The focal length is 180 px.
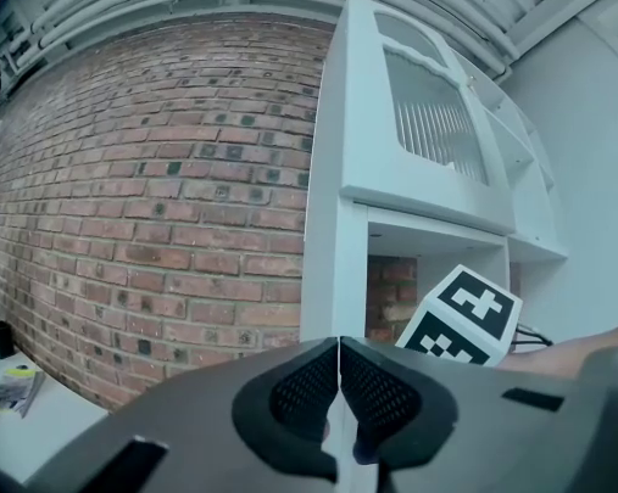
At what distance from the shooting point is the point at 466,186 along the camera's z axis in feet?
0.565

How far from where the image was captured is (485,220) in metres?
0.174

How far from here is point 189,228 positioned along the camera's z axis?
0.428 meters

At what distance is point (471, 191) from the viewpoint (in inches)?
6.79

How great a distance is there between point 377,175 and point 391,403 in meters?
0.165

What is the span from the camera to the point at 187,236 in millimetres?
425

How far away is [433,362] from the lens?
6.4 centimetres

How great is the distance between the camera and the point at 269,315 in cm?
42.6

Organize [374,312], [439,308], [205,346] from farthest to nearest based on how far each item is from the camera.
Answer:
[374,312], [205,346], [439,308]

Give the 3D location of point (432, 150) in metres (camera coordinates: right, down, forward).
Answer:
(0.145, -0.119, 0.177)

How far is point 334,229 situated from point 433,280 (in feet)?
1.097

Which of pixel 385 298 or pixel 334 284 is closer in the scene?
pixel 334 284

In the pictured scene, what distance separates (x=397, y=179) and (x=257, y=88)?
645 mm

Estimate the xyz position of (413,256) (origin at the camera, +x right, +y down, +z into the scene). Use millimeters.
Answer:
(244, 23, 385)

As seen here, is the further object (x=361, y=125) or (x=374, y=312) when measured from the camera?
(x=374, y=312)

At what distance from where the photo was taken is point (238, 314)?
41.7 cm

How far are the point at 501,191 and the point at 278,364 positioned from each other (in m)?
0.359

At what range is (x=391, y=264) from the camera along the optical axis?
1.608 ft

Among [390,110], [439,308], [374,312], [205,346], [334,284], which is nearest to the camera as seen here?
[439,308]

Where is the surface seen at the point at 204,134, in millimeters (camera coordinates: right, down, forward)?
(-311, -319, 464)

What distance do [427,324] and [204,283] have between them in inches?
17.92

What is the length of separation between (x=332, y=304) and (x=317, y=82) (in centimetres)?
76.6
